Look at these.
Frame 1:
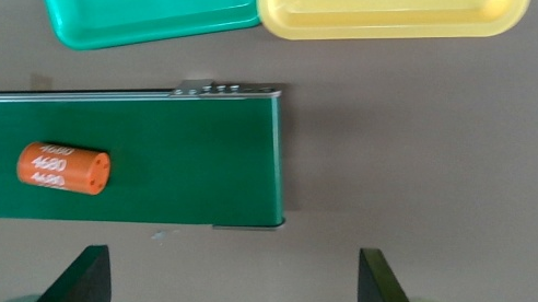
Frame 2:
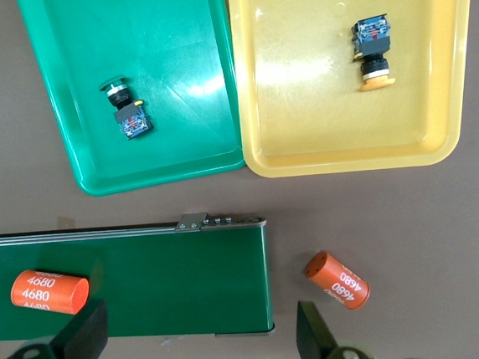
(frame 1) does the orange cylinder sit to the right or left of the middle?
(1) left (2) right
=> 1
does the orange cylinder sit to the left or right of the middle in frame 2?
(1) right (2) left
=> 2
